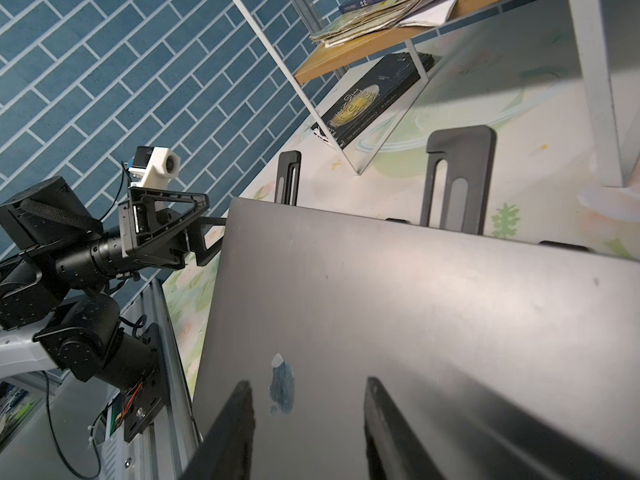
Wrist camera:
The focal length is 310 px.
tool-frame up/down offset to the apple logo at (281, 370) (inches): down: 3
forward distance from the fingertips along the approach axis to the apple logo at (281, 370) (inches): 3
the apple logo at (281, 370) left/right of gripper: left
